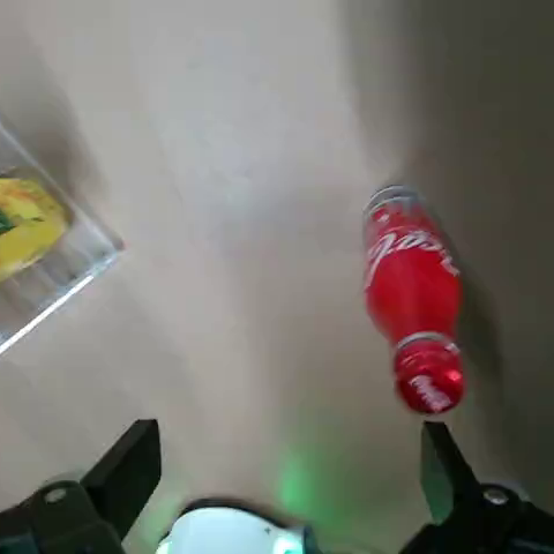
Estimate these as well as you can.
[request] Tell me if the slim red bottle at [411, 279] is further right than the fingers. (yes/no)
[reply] Yes
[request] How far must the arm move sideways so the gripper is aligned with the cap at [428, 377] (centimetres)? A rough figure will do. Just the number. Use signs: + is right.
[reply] 5
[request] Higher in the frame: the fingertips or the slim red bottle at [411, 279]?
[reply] The slim red bottle at [411, 279]
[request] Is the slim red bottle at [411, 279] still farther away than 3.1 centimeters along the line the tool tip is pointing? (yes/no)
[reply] Yes
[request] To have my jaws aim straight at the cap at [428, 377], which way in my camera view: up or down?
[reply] up
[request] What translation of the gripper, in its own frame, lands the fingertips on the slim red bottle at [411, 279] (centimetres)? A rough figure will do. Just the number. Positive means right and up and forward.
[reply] 5, 4, 7
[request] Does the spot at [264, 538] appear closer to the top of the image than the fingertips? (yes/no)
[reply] No
